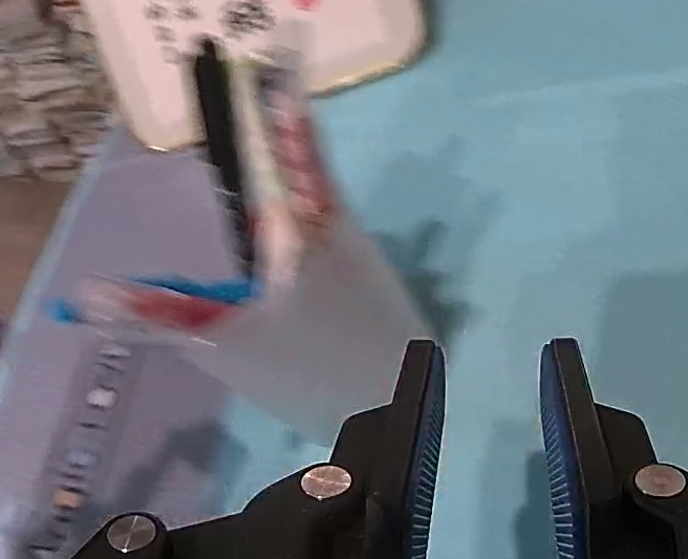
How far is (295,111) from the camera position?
0.144 metres

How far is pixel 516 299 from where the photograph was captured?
0.239m

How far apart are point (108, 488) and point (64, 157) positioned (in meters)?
1.287

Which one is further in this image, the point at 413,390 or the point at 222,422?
the point at 222,422

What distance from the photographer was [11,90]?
1.238m

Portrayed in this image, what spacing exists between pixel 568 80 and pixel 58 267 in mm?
314

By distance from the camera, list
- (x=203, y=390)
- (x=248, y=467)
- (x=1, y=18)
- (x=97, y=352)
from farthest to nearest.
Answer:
(x=1, y=18) → (x=97, y=352) → (x=203, y=390) → (x=248, y=467)

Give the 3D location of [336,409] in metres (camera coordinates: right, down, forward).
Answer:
(-0.004, 0.043, 0.211)

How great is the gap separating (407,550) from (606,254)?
186mm

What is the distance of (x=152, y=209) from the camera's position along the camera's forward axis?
364 millimetres

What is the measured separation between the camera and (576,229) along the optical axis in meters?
0.243

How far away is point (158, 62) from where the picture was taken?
14.08 inches

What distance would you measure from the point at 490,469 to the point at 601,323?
0.216 ft

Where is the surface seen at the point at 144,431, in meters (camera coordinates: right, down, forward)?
(-0.093, 0.070, 0.281)

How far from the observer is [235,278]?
1.007 ft

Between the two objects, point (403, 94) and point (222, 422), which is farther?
point (403, 94)

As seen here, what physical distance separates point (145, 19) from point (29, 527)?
279 millimetres

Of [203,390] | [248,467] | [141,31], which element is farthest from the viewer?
[141,31]

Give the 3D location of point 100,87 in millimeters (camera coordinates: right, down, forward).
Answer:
(-463, -330, 1099)

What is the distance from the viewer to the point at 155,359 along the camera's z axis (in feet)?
0.990

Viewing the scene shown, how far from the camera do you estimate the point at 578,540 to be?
74 millimetres

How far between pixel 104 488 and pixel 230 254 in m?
0.129

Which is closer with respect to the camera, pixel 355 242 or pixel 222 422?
pixel 355 242
